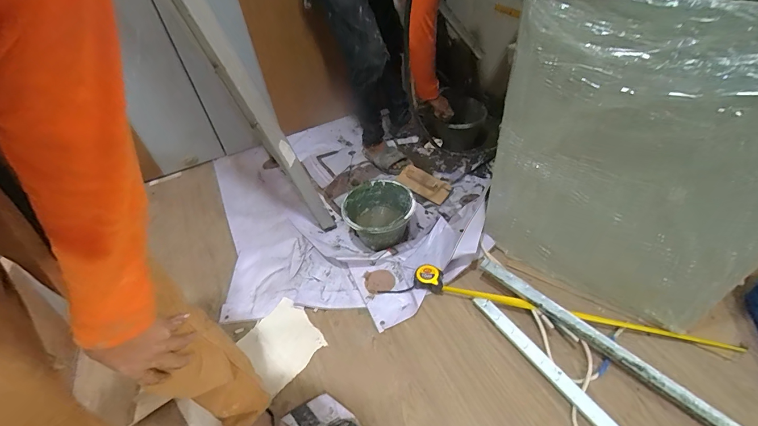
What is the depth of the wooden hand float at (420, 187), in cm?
146.3
